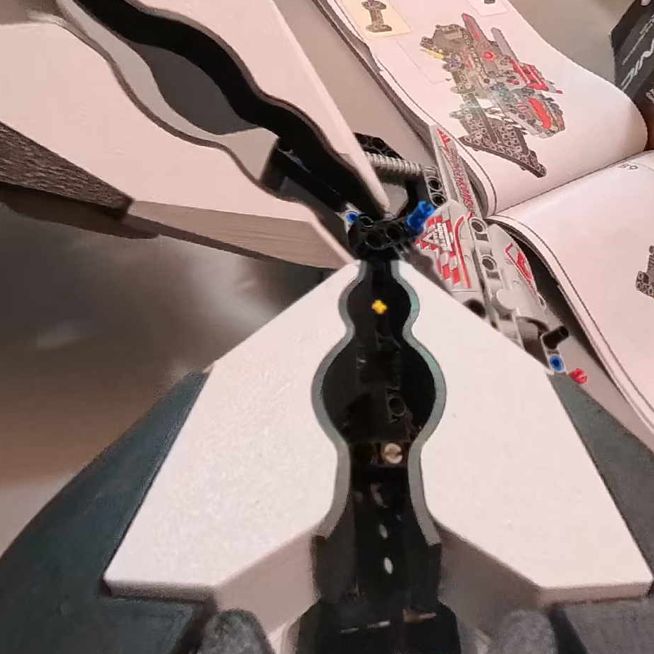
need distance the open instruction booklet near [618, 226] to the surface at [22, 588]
The distance from the open instruction booklet near [618, 226] to the surface at [22, 588] is 27.7 centimeters.
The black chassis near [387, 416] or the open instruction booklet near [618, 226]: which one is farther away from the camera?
Between the black chassis near [387, 416] and the open instruction booklet near [618, 226], the greater distance from the camera belongs to the open instruction booklet.
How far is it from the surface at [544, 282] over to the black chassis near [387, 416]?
A straight line from the surface at [544, 282] to the black chassis near [387, 416] would be 14.7 centimeters long.
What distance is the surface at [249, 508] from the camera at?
The range from the camera to the surface at [249, 508] is 7.4 centimeters.
